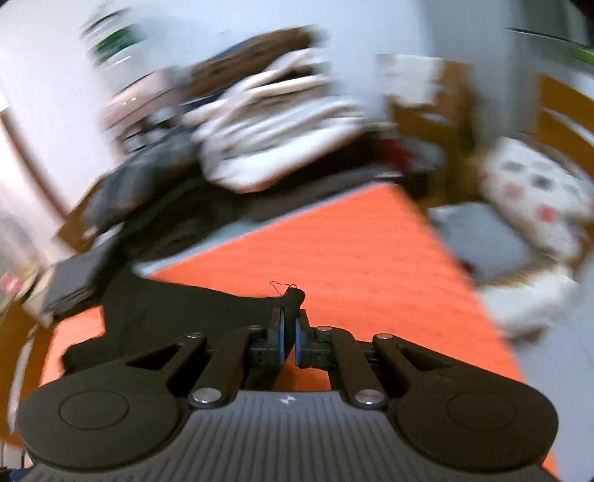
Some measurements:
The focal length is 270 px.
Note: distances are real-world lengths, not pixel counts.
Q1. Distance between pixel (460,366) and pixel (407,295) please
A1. Pixel (460,366) and pixel (407,295) sit about 242 mm from each other.

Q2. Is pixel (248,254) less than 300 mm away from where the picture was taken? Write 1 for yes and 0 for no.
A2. 0

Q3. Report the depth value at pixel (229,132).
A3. The distance from the camera to pixel (229,132) is 398 mm.

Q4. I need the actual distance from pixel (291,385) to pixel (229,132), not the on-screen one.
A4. The 3D distance between pixel (291,385) and pixel (229,132) comes to 362 mm.

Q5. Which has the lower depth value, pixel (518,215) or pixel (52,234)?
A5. In the depth comparison of pixel (518,215) and pixel (52,234), the closer one is pixel (518,215).

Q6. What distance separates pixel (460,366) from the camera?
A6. In camera coordinates, pixel (460,366) has a depth of 60 mm.

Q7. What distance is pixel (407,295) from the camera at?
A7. Relative to the camera, pixel (407,295) sits at a depth of 286 mm.

